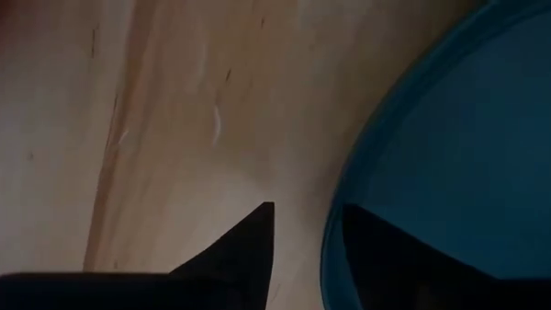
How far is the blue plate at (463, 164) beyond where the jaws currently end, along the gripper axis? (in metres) 0.017 meters
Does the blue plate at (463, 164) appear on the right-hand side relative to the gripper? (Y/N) Y
